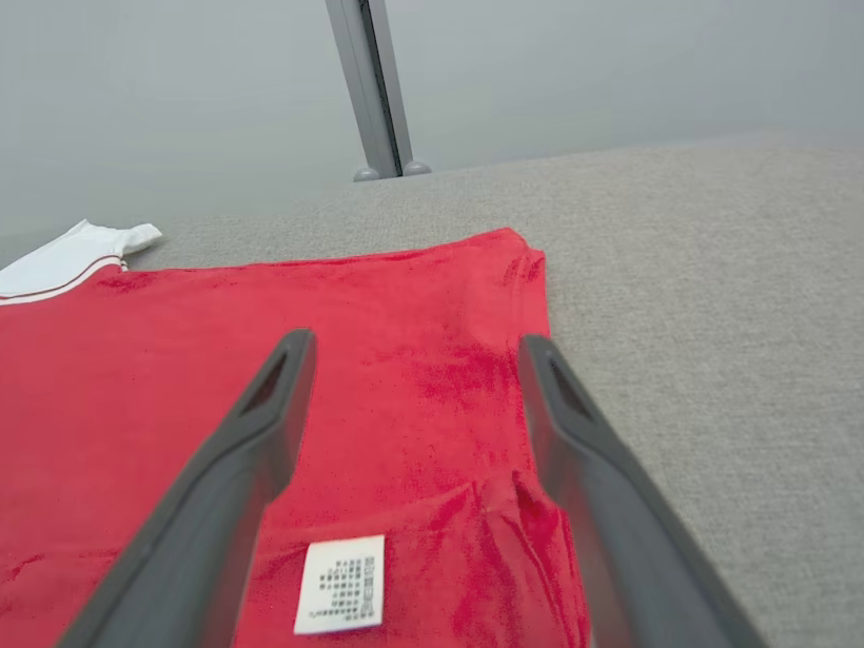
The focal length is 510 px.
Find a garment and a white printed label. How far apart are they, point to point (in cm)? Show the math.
Garment: pixel (24, 415), depth ≈ 25.6 cm
White printed label: pixel (342, 568), depth ≈ 16.0 cm
Offset across the image ≈ 18.0 cm
Depth offset = 25.6 - 16.0 = 9.6 cm
Distance = sqrt(offset across the image^2 + depth offset^2) = sqrt(18.0^2 + 9.6^2) = 20.4 cm
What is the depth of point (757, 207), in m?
0.293
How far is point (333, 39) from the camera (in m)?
0.594
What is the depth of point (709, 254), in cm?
26.6
